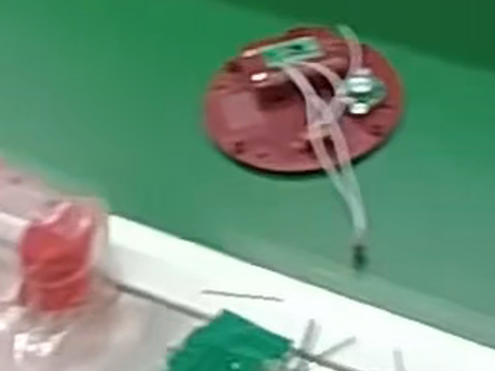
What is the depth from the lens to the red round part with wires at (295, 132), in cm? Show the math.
Edges: (205, 90), (368, 231)
True size across the line of sight ≈ 13.1 cm
Size in pixels = √((368 − 205)² + (231 − 90)²) = 216 px
Focal length ≈ 1050 px
Distance from the camera = focal length × true size ÷ size in pixels = 1050 × 13.1 ÷ 216 = 63.7 cm
